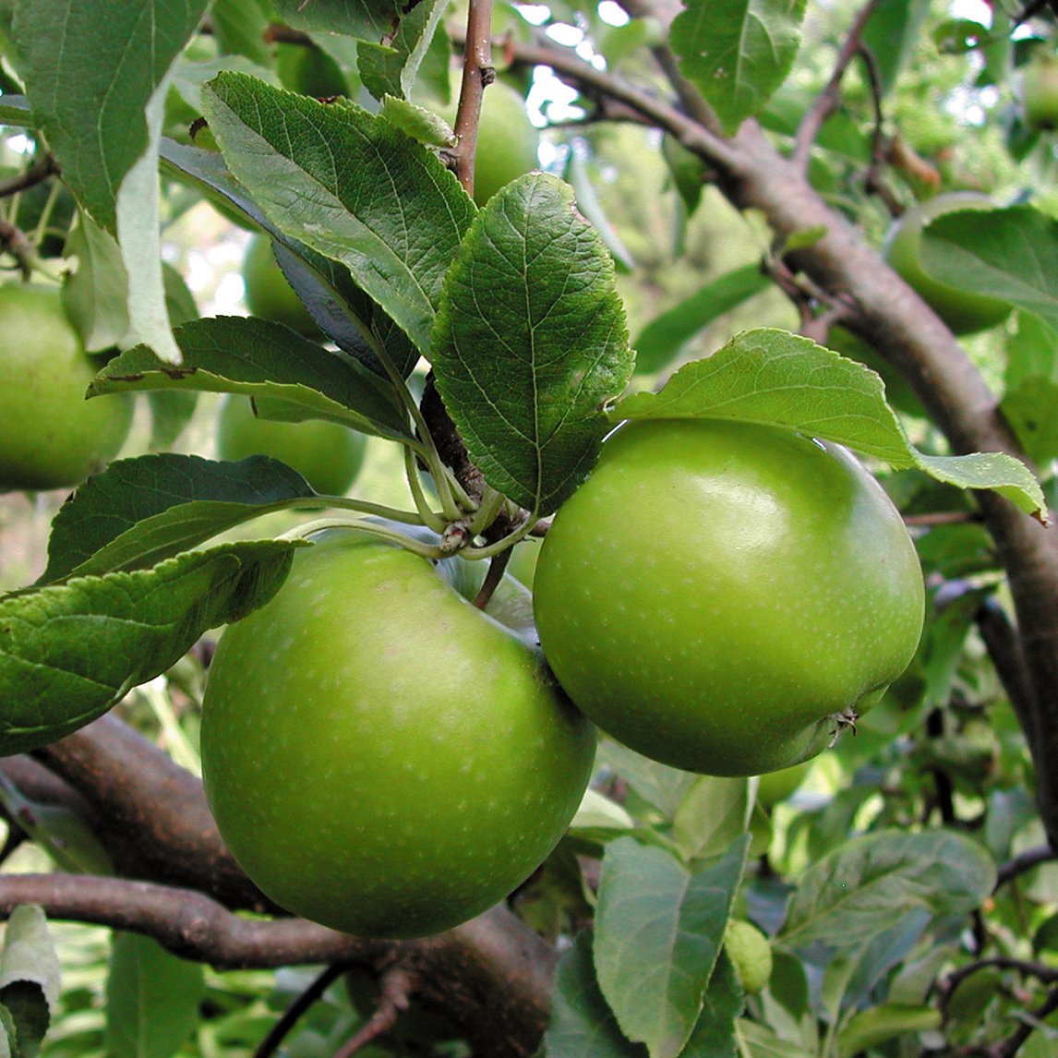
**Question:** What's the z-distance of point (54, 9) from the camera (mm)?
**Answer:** 293 mm

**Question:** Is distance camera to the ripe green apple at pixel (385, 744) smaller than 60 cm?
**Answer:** yes

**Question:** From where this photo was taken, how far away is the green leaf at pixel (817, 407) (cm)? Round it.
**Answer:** 31 cm

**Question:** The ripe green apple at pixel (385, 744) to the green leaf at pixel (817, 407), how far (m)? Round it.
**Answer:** 0.10 m

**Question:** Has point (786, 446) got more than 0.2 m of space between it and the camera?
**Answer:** yes

